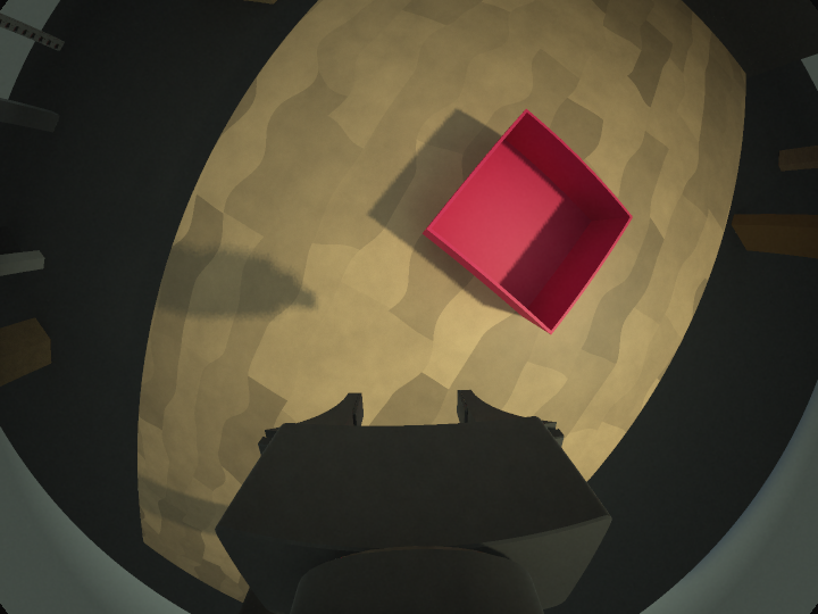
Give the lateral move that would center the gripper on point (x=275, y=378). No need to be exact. Left: 6 inches
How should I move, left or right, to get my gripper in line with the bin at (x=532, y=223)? Right
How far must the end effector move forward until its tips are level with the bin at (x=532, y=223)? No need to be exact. 6 inches
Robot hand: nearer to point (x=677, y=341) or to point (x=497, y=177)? Point (x=497, y=177)
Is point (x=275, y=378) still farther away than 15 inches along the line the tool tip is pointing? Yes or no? No
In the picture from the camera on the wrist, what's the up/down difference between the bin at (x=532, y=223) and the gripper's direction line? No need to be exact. Up: 4 inches
